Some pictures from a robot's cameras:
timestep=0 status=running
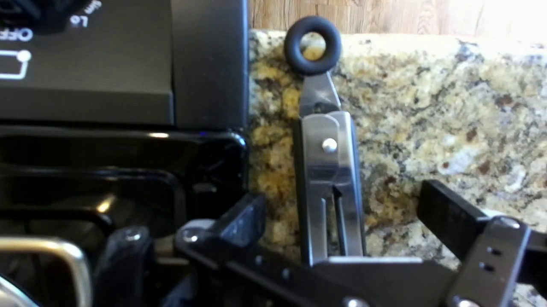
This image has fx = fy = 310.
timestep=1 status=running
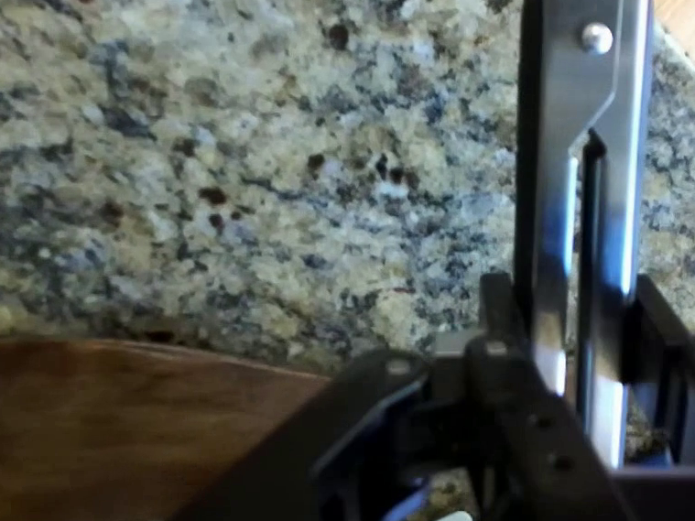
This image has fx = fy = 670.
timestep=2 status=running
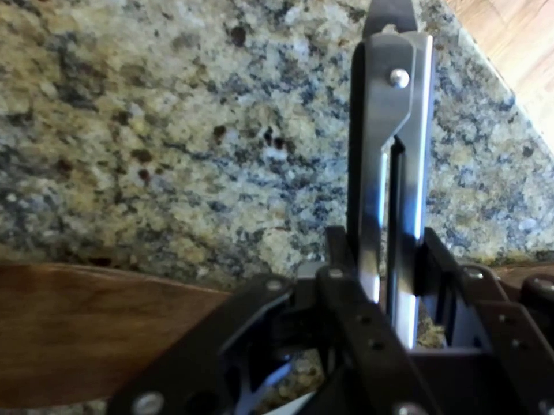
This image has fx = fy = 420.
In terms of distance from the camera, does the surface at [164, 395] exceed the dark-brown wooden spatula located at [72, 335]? No.
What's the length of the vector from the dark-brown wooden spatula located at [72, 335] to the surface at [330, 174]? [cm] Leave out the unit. 13.4
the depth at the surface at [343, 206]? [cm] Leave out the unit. 20.2
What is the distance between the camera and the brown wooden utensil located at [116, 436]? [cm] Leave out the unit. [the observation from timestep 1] 23.2
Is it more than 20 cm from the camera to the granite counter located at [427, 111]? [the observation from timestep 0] No.
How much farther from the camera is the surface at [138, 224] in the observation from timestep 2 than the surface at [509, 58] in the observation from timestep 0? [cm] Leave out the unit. 4.9
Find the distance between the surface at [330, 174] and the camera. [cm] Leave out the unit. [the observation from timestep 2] 19.6
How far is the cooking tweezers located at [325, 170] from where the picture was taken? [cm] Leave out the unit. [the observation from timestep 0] 13.5
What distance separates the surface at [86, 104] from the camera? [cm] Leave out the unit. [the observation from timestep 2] 17.4
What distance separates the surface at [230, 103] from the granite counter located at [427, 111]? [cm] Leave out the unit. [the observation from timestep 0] 9.2
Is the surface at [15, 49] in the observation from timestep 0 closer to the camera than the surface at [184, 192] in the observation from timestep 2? Yes.
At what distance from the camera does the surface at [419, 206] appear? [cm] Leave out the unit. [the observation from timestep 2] 14.4
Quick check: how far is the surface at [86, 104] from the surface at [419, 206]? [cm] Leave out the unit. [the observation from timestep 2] 13.5
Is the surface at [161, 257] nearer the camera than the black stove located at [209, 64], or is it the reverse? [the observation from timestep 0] surface at [161, 257]
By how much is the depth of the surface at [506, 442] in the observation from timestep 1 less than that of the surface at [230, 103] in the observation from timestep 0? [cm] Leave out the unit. 4.3
